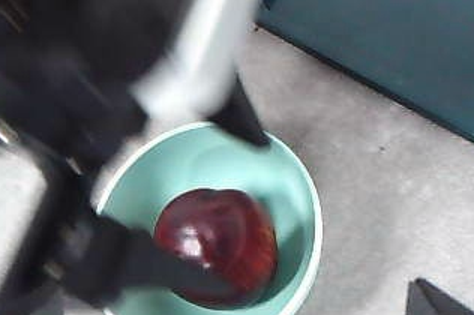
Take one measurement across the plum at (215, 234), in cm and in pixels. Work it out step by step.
Real span: about 5.7 cm
Opposite edges: (194, 190), (245, 296)
Apparent span = sqrt((245 - 194)^2 + (296 - 190)^2) = 118 px
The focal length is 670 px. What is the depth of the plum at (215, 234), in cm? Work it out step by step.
Depth = focal length * real span / apparent span = 670 * 5.7 / 118 = 32.4 cm
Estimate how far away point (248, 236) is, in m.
0.325
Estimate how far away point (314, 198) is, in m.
0.309
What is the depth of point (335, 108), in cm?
39.7
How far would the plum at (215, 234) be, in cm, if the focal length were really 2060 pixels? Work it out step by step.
Depth = focal length * real span / apparent span = 2060 * 5.7 / 118 = 99.5 cm
